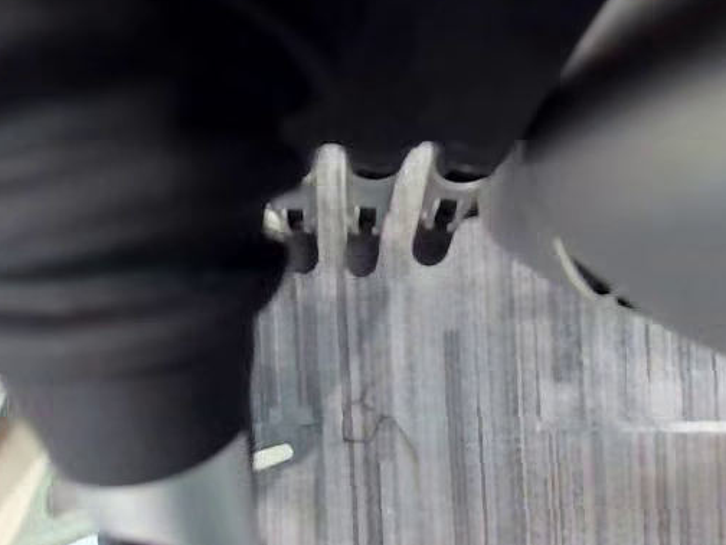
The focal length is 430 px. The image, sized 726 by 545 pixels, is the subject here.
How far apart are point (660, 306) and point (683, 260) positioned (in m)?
0.020

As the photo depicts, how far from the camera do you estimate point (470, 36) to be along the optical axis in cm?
6.4

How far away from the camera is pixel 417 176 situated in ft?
1.961

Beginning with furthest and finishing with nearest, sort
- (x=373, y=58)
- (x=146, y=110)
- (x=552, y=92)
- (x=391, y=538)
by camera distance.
(x=391, y=538) → (x=552, y=92) → (x=373, y=58) → (x=146, y=110)

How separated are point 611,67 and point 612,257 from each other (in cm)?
4.0

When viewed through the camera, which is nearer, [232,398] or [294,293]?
[232,398]

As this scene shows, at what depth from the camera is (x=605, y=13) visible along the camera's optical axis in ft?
0.236

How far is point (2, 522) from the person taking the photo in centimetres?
25.1

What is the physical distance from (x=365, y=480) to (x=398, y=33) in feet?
2.054

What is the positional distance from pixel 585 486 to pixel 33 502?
0.547 meters

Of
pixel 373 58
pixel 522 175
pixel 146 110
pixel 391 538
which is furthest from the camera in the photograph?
pixel 391 538

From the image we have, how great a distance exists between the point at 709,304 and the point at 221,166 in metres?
0.088

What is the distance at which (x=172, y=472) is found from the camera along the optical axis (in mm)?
56

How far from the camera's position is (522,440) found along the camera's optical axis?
1.738ft

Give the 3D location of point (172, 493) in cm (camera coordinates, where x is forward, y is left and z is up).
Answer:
(5.7, 2.6, -3.1)

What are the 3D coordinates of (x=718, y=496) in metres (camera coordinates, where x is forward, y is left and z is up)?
(0.457, -0.395, -0.248)

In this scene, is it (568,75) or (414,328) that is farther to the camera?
(414,328)

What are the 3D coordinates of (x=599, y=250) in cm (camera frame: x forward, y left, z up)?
(9.8, -5.3, 0.5)

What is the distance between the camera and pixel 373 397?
599 millimetres

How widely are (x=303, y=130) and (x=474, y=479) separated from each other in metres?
0.581

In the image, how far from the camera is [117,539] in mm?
60

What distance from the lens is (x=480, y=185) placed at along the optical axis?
135 mm
